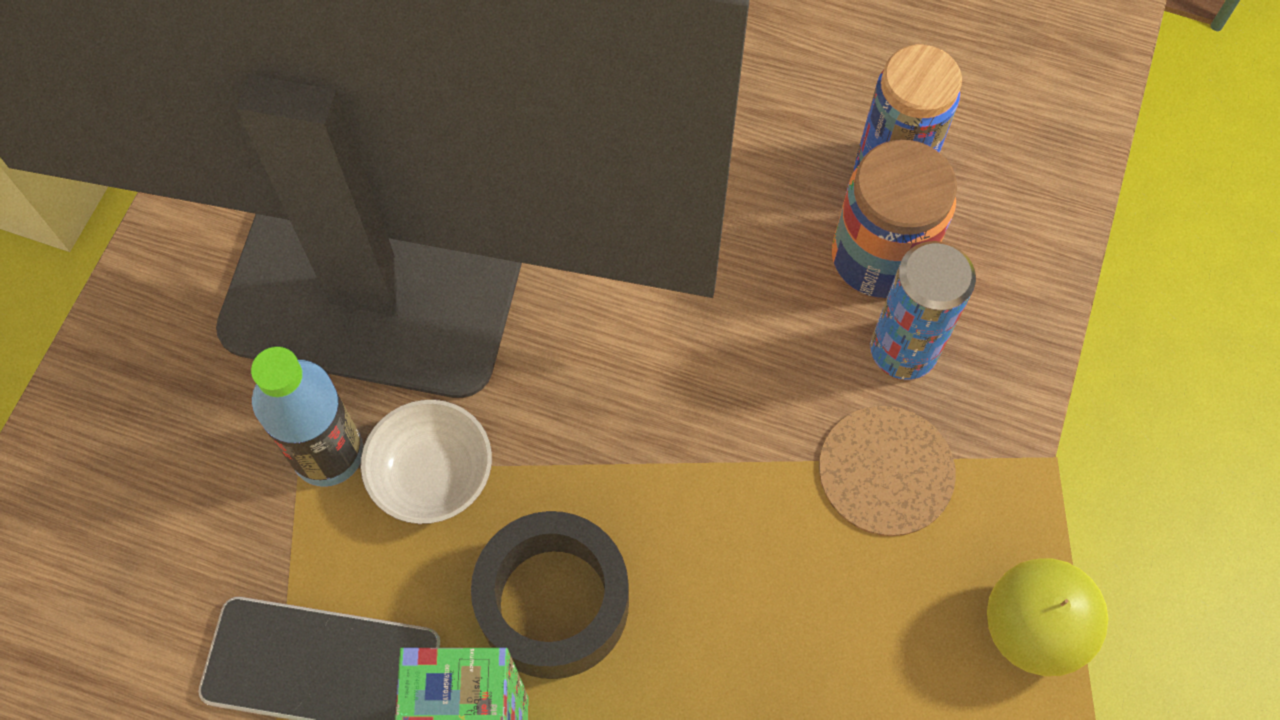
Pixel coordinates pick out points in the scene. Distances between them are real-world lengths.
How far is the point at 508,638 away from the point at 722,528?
0.597 feet

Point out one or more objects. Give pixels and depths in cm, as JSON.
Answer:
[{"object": "bowl", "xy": [426, 461], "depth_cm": 101.7}, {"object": "jar", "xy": [913, 99], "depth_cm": 98.5}]

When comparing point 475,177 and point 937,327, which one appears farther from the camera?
point 937,327

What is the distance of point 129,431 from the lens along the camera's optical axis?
103.1 cm

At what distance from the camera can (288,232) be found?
108.7 centimetres

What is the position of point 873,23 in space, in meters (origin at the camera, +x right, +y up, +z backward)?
(0.203, 0.293, -1.181)

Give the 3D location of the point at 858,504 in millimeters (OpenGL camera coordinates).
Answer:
(162, -107, -1004)

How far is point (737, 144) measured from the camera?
3.715ft

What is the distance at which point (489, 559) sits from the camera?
3.091 ft

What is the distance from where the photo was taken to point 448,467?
3.330 ft

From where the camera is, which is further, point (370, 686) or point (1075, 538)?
point (1075, 538)

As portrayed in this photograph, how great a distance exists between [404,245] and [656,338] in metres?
0.215

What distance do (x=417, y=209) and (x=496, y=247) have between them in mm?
64

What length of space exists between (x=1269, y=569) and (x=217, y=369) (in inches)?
53.79

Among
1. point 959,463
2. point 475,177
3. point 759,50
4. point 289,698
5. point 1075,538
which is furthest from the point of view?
point 1075,538

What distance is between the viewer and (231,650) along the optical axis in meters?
0.957

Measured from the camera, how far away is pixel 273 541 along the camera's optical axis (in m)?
0.997

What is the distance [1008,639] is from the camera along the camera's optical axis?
91.8cm
